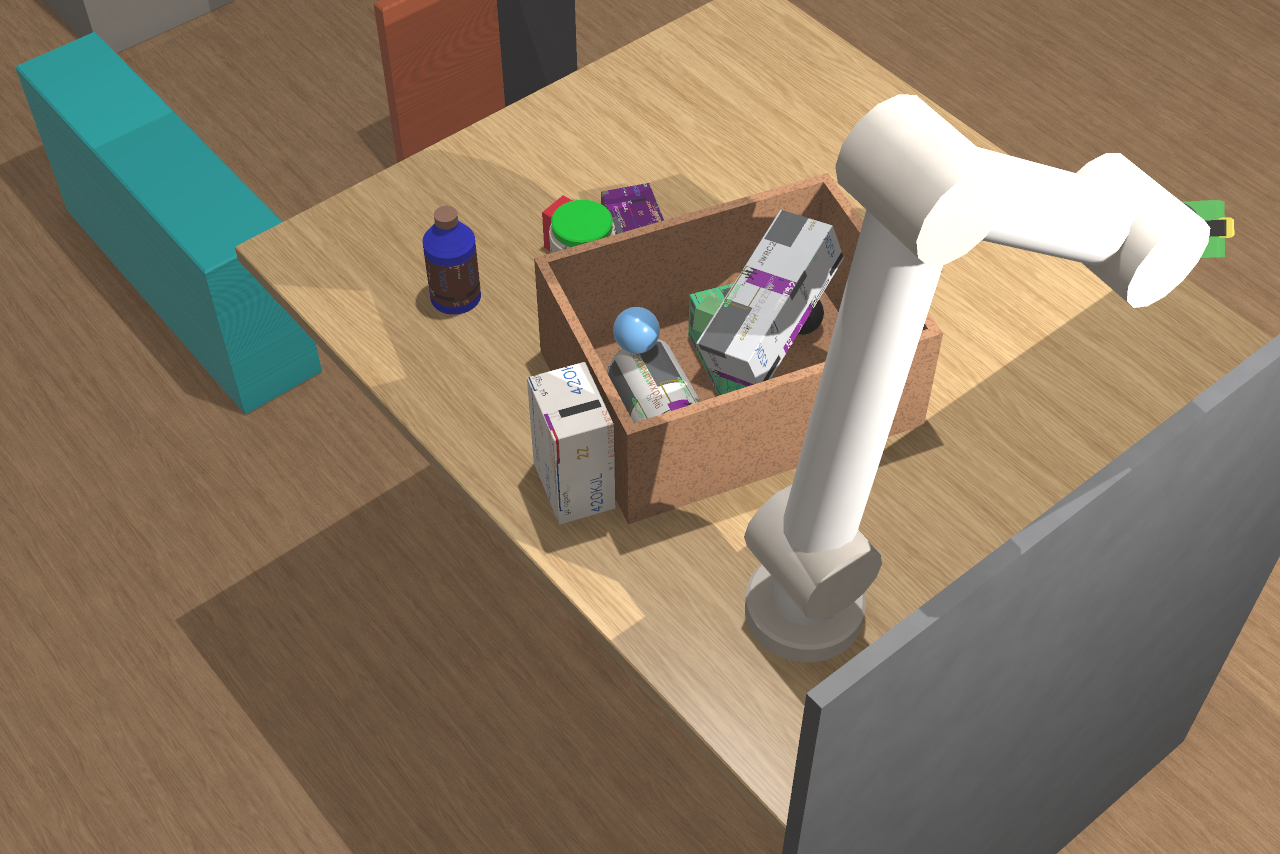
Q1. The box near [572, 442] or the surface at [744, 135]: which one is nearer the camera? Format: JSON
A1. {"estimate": "box near [572, 442]"}

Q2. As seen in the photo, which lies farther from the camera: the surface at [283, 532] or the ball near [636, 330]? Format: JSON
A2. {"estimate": "surface at [283, 532]"}

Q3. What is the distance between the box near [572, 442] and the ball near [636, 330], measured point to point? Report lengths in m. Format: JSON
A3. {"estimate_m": 0.19}

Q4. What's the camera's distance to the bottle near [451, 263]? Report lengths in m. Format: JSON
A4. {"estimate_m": 2.13}

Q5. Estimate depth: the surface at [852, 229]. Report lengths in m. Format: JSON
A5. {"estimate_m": 2.08}

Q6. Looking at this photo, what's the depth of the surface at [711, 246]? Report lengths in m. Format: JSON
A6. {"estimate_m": 2.12}

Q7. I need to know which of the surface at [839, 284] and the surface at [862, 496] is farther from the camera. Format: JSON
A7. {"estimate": "surface at [839, 284]"}

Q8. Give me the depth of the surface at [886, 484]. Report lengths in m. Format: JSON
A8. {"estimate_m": 2.02}

